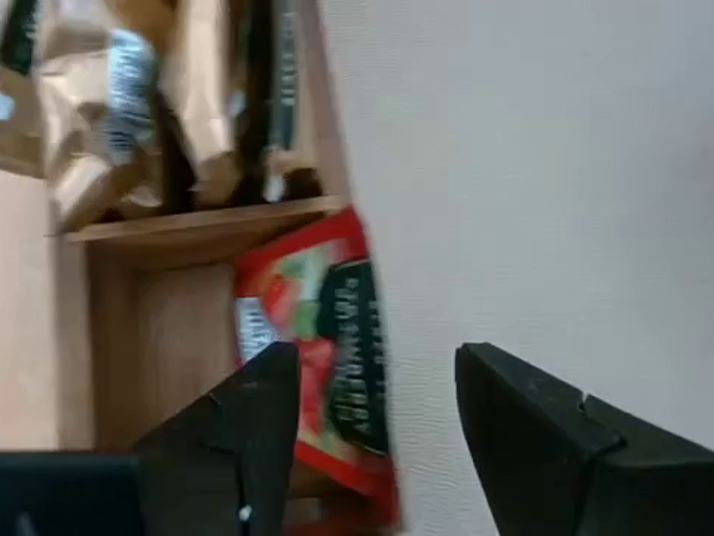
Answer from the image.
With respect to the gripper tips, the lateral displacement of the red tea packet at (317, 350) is 14 mm to the left.
